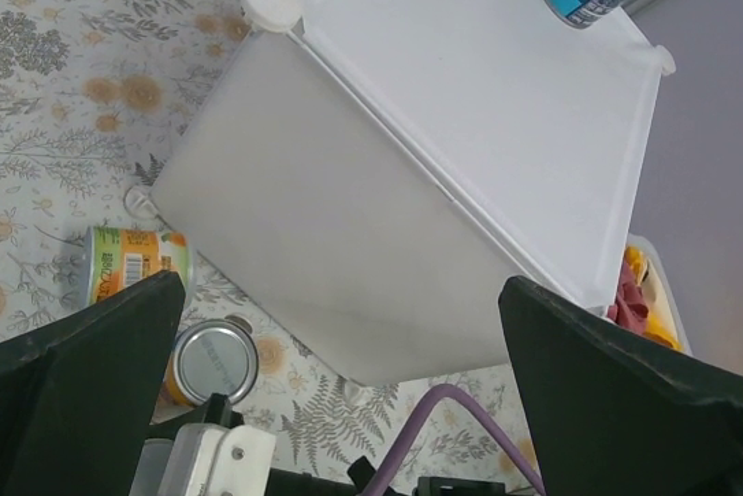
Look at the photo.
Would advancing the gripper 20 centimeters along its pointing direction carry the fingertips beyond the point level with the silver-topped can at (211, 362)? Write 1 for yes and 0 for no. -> 1
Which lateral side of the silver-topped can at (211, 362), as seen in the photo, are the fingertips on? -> right
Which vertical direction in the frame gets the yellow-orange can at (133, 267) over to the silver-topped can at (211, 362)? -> down
